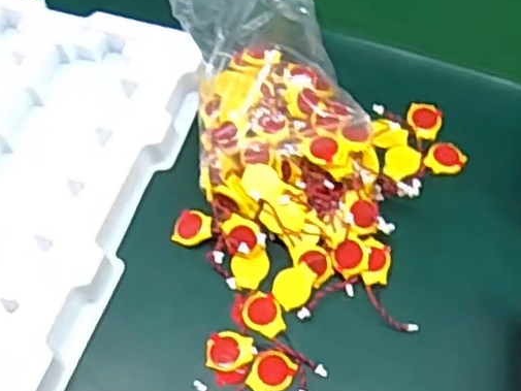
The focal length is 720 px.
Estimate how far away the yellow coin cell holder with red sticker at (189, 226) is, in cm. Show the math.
Edges: (171, 235), (212, 235)
Real size ~ 2.3 cm
Size in pixels = 212 - 171 = 41 px
Depth = focal length * real size / size in pixels = 720 * 2.3 / 41 = 40.4 cm
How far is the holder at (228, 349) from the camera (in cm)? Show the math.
Edges: (205, 351), (257, 351)
Real size ~ 2.6 cm
Size in pixels = 257 - 205 = 52 px
Depth = focal length * real size / size in pixels = 720 * 2.6 / 52 = 36.0 cm
